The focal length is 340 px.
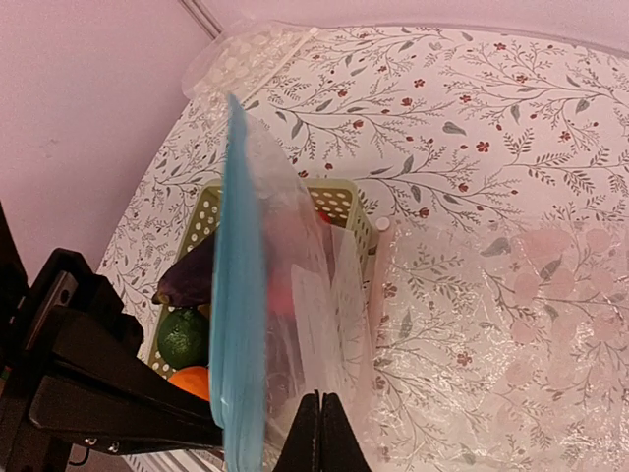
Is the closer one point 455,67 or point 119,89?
point 455,67

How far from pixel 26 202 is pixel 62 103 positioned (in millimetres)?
203

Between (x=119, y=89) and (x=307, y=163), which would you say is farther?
(x=119, y=89)

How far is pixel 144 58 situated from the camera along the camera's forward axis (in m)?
0.605

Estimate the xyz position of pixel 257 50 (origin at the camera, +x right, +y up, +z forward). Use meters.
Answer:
(-0.117, 0.364, 0.592)

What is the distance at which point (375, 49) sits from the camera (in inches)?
19.28

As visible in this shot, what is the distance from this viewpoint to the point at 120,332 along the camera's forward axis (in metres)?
0.141

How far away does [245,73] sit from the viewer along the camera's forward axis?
567 millimetres

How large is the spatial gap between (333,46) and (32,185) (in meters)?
0.628

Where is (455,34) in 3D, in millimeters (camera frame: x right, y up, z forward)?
(220, 313, 433)

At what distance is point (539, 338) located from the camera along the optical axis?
255 millimetres

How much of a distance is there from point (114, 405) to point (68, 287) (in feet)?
0.193

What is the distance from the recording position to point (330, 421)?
0.075m

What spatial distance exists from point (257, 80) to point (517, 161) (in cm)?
45.5

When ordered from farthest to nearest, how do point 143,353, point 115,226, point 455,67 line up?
point 115,226
point 143,353
point 455,67

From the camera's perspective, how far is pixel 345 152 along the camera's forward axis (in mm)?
432

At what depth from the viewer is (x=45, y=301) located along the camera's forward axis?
10.5cm

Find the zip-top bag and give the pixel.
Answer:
(295, 246)
